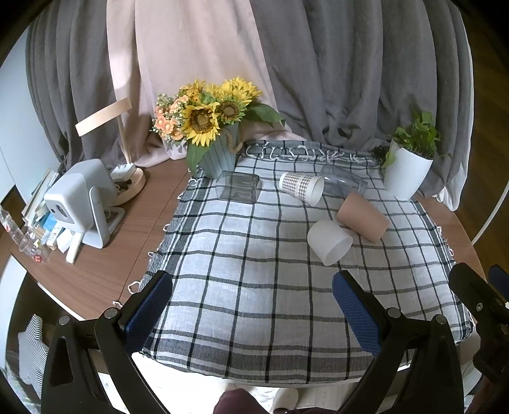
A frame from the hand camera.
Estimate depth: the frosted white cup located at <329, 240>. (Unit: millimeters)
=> 300 mm.
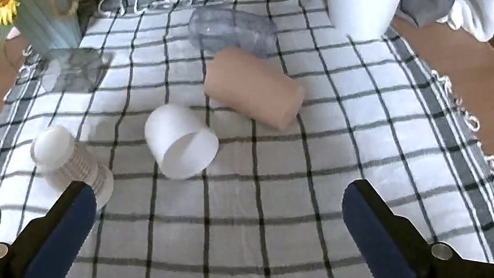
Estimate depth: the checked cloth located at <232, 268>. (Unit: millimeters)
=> 271 mm.
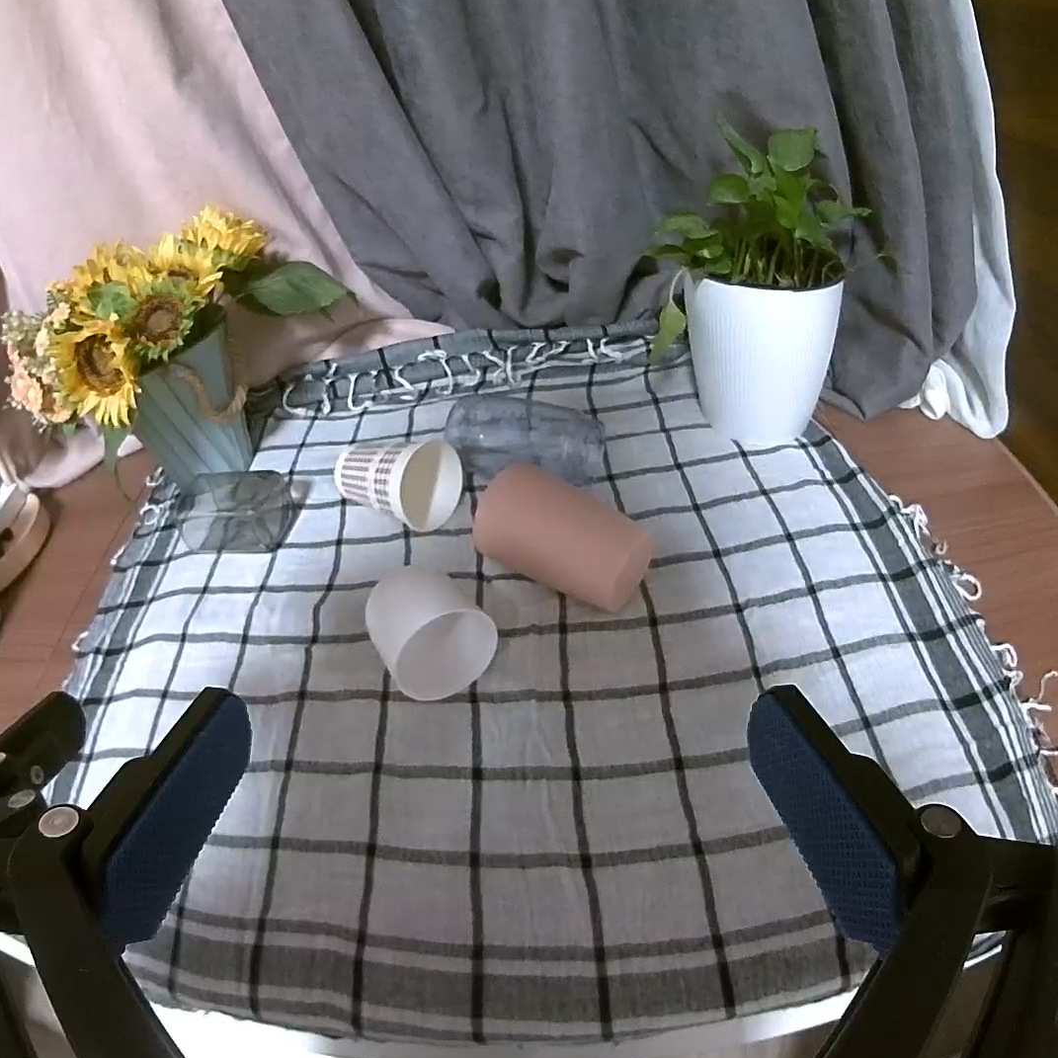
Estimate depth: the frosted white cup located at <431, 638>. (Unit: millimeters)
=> 338 mm.
